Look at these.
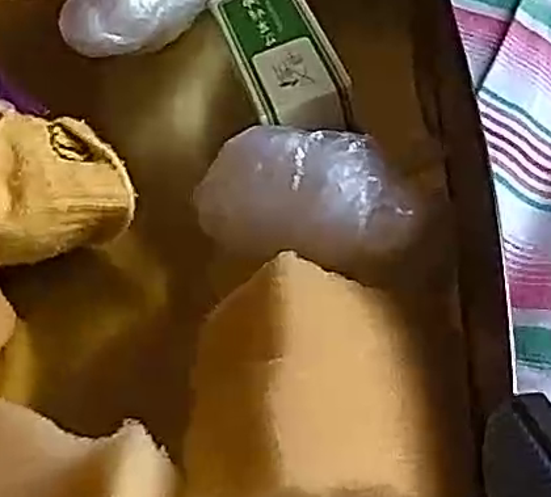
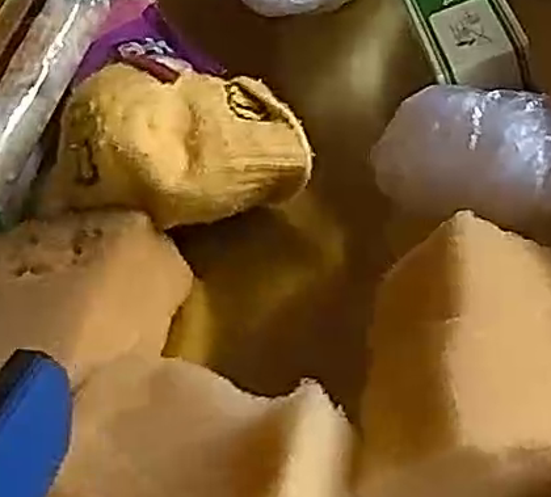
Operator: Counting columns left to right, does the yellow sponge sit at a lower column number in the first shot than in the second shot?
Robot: Yes
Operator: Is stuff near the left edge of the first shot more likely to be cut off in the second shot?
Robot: No
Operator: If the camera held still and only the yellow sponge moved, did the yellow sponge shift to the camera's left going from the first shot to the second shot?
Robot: No
